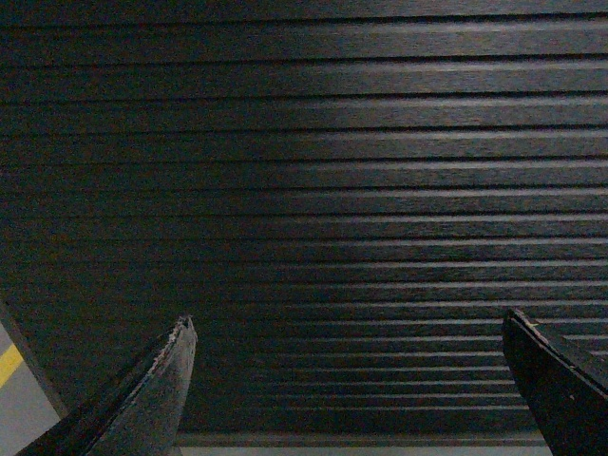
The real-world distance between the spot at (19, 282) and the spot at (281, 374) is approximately 0.266 m.
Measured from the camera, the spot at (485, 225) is 0.312 m away.
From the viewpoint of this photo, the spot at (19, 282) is 0.342 m away.
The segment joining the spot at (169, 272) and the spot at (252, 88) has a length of 0.178 m.
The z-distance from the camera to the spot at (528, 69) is 0.250 m.
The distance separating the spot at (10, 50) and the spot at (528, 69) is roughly 0.343 m.
